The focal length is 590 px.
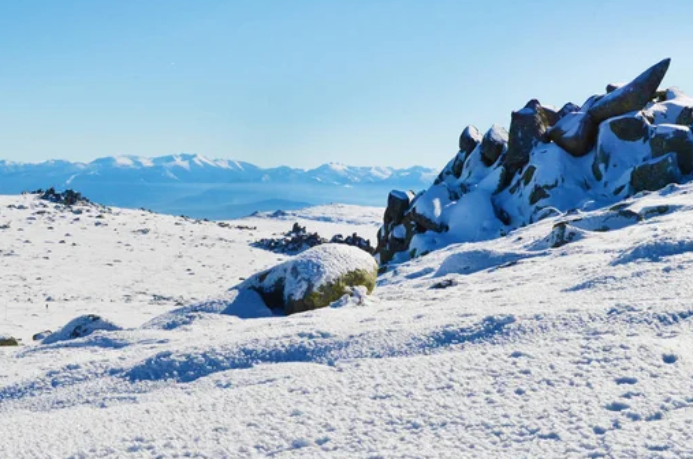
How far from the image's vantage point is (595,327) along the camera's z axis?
538 centimetres

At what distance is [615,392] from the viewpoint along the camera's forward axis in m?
4.11

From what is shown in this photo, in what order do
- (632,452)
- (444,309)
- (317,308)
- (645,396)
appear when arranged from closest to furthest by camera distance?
(632,452) < (645,396) < (444,309) < (317,308)

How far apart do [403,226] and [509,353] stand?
14874mm

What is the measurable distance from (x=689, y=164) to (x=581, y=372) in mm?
14139

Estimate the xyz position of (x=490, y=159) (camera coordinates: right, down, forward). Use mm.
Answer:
(5089, -2493, 20700)

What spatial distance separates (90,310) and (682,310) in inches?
587

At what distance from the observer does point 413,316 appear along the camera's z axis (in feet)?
22.9

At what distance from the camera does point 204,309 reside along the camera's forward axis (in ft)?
31.3

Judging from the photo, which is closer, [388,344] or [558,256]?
[388,344]

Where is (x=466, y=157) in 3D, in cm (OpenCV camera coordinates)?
(458, -273, 2223)

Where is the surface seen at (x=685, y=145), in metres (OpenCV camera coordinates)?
(9.43, -2.34, 16.10)

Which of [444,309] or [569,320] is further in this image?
[444,309]

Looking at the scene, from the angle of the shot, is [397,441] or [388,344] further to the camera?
[388,344]

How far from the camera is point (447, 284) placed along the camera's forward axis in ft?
31.7

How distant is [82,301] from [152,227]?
15383 mm

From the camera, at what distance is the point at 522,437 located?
3720 mm

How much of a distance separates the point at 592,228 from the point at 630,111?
7171 mm

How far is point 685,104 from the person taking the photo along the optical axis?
18.4 meters

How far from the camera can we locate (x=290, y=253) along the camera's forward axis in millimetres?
31495

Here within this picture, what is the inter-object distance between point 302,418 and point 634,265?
17.2 feet

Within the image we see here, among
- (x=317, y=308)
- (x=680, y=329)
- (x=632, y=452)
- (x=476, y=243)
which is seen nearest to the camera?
(x=632, y=452)

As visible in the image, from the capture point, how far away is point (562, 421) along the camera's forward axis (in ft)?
12.6
